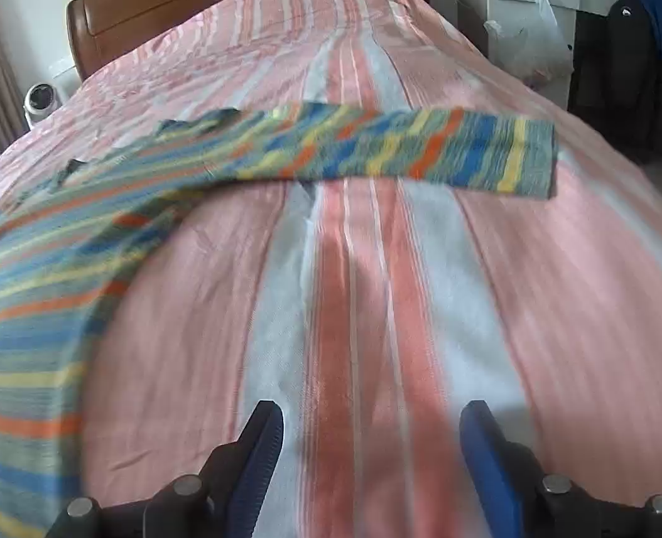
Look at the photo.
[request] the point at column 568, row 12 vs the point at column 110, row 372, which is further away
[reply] point at column 568, row 12
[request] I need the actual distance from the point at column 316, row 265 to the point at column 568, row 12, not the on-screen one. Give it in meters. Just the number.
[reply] 1.671
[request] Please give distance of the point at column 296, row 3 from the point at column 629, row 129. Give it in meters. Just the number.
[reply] 1.440
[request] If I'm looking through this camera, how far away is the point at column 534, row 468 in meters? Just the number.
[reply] 0.071
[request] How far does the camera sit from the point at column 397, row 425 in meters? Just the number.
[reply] 0.122
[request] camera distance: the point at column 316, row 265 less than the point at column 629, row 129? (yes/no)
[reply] yes
